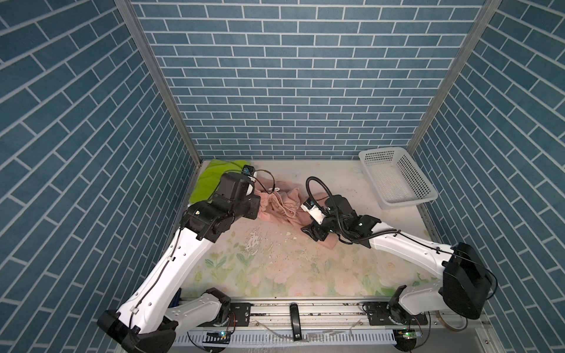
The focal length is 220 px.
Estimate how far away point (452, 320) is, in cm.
74.1
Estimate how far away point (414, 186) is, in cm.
108.2
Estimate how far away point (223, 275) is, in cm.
84.4
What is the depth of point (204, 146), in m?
1.220
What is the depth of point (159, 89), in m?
0.928
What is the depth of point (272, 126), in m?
1.113
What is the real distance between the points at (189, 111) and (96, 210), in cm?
60.1
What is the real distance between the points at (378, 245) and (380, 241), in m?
0.022
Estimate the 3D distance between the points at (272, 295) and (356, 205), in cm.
55.3
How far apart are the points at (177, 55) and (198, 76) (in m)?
0.098
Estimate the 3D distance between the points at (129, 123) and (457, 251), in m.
1.023
